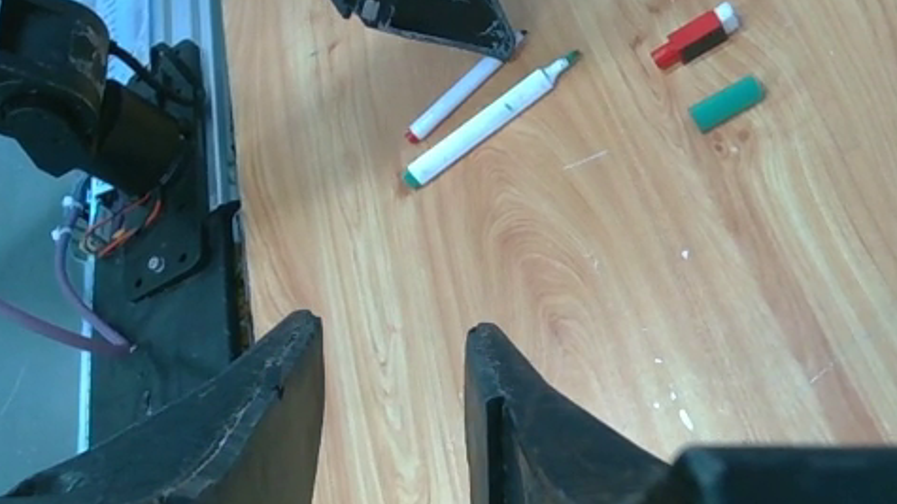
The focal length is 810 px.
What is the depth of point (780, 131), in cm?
34.3
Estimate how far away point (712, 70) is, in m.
0.37
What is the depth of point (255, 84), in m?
0.55
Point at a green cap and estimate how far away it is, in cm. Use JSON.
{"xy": [741, 97], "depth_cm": 35.1}
